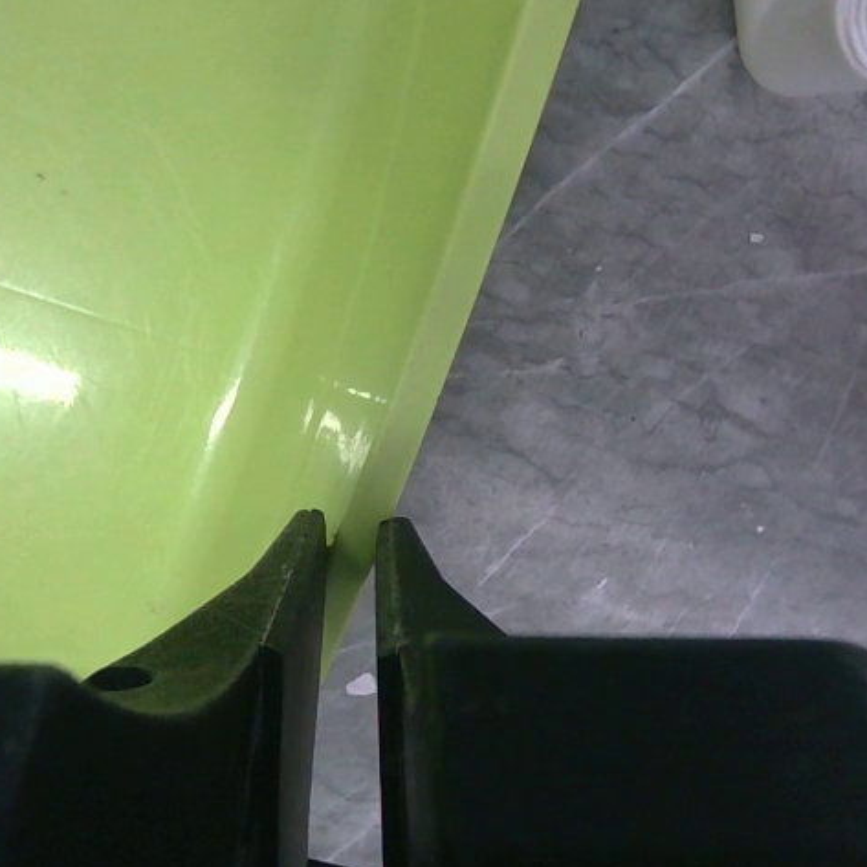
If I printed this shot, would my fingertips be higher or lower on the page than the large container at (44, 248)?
lower

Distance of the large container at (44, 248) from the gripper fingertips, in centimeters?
10.9 cm

